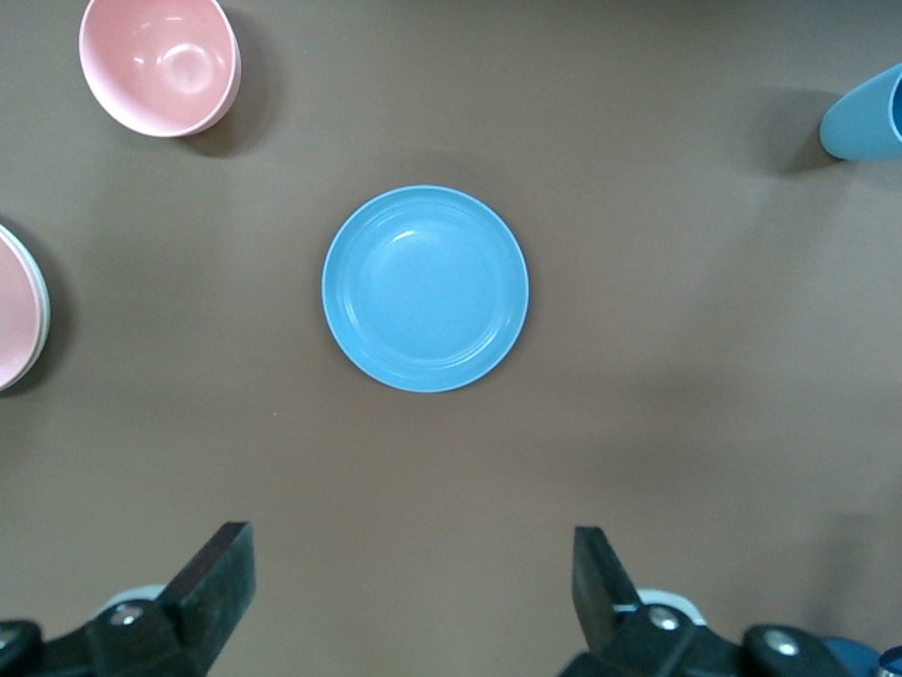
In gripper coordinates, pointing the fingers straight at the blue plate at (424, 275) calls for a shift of 0.6 inches to the left and 3.1 inches up.
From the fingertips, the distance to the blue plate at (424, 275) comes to 15.7 inches.
